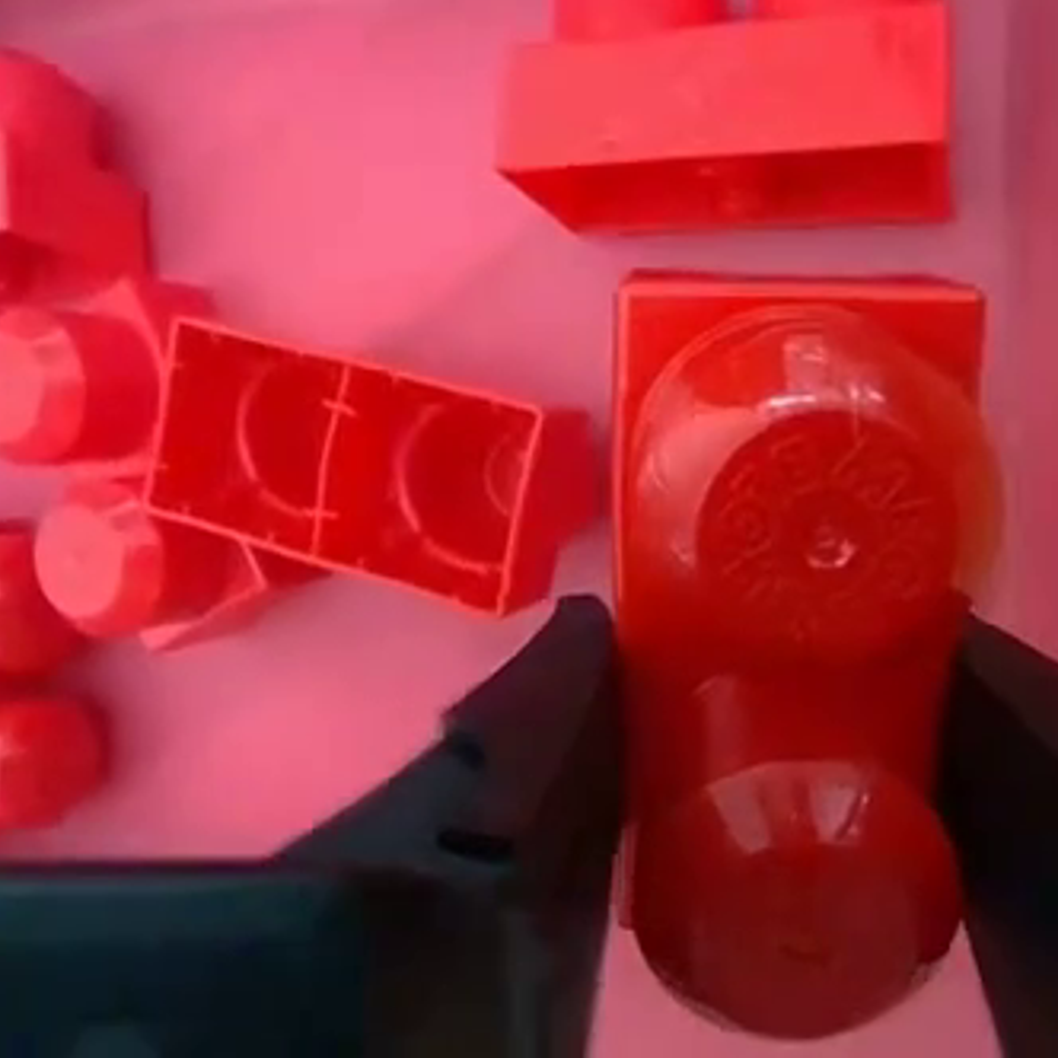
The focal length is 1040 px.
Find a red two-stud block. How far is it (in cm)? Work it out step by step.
Location: (693, 119)
Endpoints: (505, 79), (947, 63)
Span in the image = √((947 − 505)² + (79 − 63)²) = 442 px
Actual span ≈ 6.2 cm
Distance = focal length × actual span / span in the image = 1040 × 6.2 / 442 = 14.6 cm
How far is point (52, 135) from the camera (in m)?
0.187
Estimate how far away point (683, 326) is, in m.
0.088
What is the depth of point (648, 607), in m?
0.084
